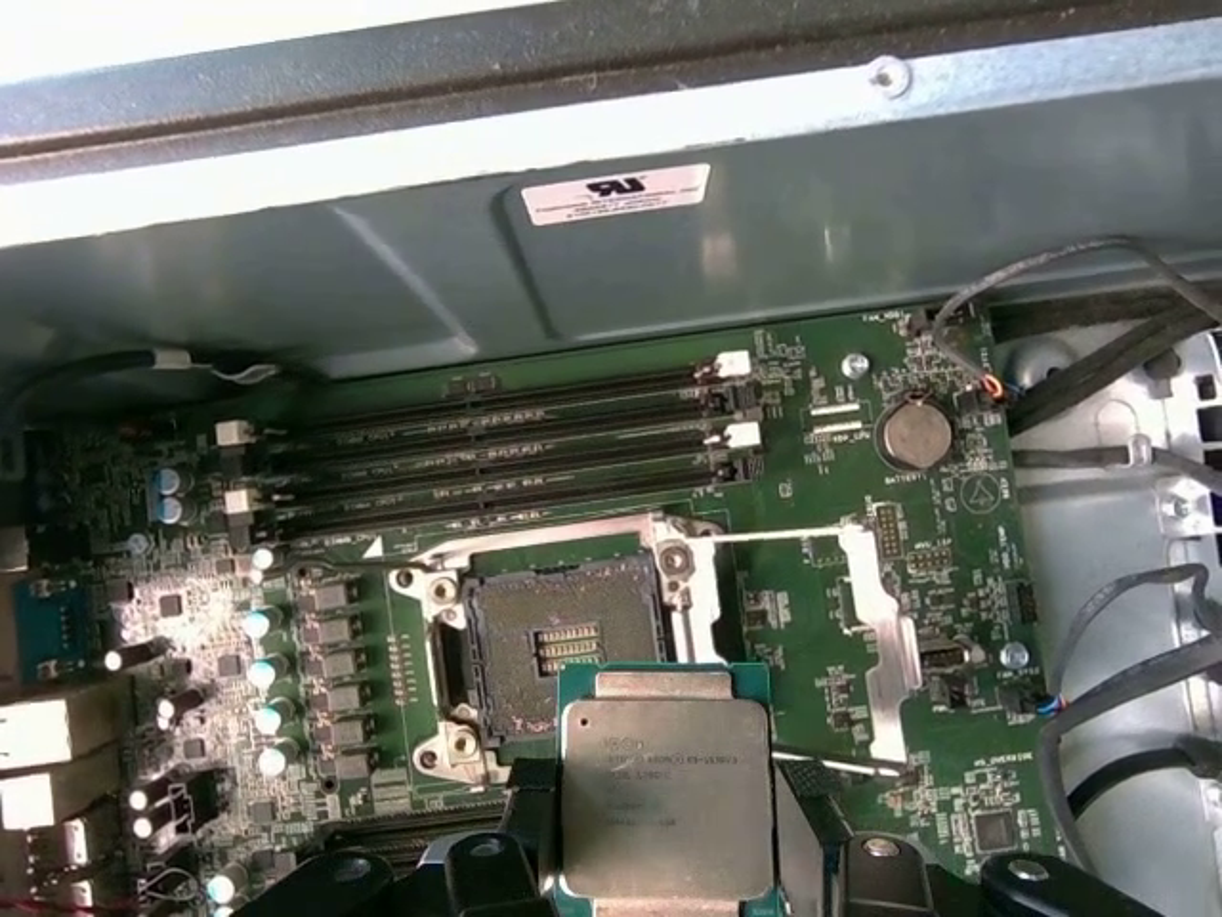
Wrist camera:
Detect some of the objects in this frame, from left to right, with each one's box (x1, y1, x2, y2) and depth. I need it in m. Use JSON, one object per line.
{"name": "black cable", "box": [0, 348, 281, 422], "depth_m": 0.213}
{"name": "green motherboard", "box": [29, 309, 1056, 885], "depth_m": 0.233}
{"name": "metal CPU socket", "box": [464, 554, 664, 741], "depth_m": 0.229}
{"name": "black cable", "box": [989, 281, 1222, 344], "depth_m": 0.246}
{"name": "black cable", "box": [1006, 309, 1212, 436], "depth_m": 0.240}
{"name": "black cable", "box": [1014, 447, 1222, 497], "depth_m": 0.244}
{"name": "black cable", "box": [1035, 634, 1222, 871], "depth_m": 0.172}
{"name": "black cable", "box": [1048, 564, 1209, 695], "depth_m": 0.195}
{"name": "black cable", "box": [1067, 736, 1222, 818], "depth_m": 0.235}

